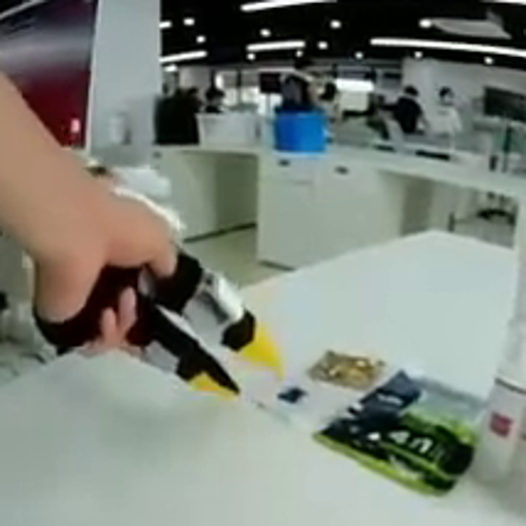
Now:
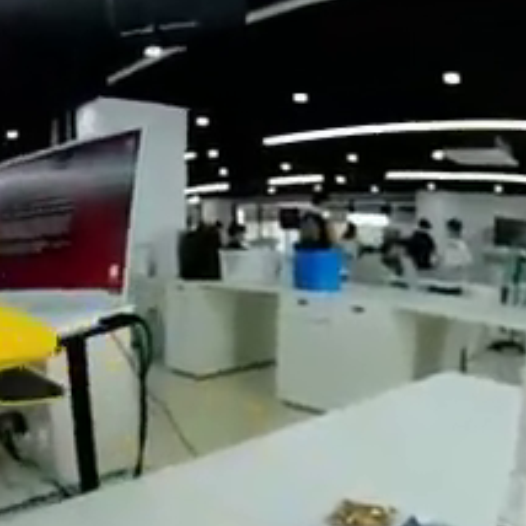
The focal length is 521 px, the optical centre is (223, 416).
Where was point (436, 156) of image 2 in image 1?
[423, 24]
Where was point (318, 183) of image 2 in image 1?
[299, 48]
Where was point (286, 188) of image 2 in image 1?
[266, 53]
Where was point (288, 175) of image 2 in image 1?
[268, 41]
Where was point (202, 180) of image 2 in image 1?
[178, 48]
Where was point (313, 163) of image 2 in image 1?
[294, 29]
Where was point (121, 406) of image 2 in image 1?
hidden
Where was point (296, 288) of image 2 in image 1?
[276, 150]
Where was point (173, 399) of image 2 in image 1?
hidden
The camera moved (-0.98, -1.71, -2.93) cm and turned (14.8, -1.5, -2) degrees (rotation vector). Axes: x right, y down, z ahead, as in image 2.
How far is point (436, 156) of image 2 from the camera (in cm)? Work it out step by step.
Same point in image 1: (423, 24)
Lens distortion: too large to triangulate
Depth by eye: about 484.1 cm
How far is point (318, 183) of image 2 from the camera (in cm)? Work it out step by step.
Same point in image 1: (299, 48)
Lens distortion: too large to triangulate
Depth by eye: about 520.5 cm
